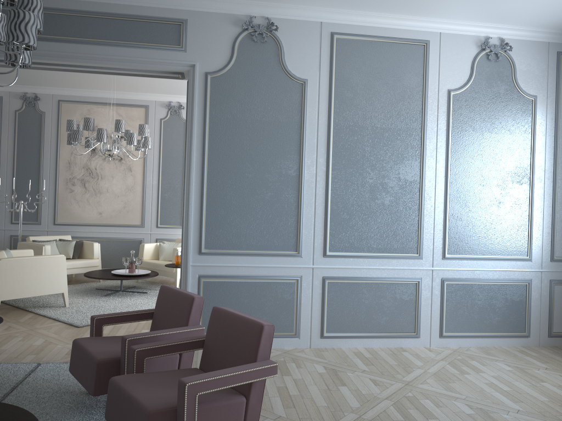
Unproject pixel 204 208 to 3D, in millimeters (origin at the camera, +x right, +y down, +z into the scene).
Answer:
(-602, 47, 3828)

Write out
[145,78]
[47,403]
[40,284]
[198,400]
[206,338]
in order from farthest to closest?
[145,78] → [40,284] → [47,403] → [206,338] → [198,400]

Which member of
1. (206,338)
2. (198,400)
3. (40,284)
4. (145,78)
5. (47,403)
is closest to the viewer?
(198,400)

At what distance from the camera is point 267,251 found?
153 inches

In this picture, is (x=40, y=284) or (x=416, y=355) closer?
(x=416, y=355)

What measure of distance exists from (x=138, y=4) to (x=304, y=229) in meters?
2.19

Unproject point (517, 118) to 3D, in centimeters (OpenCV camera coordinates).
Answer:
(204, -72, 421)

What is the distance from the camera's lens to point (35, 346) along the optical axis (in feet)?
12.3

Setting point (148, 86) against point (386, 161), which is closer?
point (386, 161)

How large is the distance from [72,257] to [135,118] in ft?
7.26

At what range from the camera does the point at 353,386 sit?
3.15 metres

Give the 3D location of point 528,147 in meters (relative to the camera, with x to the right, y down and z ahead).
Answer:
(2.15, -0.48, 4.22)

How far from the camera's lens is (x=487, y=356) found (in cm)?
389

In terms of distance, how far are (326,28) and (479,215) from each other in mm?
2036

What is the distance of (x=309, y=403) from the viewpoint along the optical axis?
285 centimetres

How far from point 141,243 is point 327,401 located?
5031 millimetres

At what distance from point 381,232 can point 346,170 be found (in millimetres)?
593

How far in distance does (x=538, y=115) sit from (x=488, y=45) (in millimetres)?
760

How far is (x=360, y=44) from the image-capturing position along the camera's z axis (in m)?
4.01

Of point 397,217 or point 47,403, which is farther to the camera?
point 397,217

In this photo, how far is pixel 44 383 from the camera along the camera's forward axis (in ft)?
9.78

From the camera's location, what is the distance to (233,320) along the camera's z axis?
2317 mm

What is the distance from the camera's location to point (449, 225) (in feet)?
13.5
